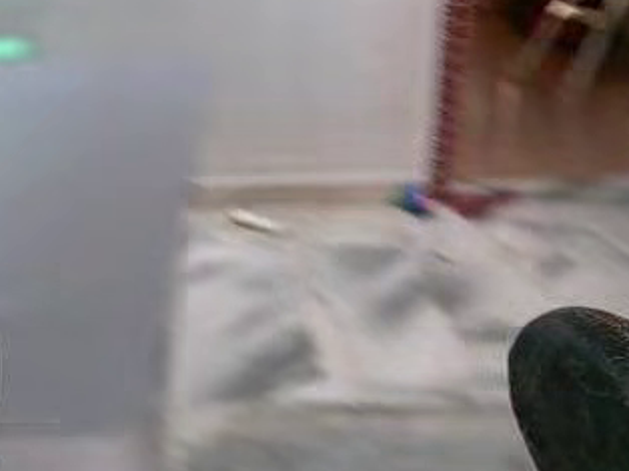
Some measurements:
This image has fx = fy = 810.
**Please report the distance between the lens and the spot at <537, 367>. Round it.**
about 10 cm

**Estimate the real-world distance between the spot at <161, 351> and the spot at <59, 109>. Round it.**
about 54 cm

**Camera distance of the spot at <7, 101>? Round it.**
about 87 cm

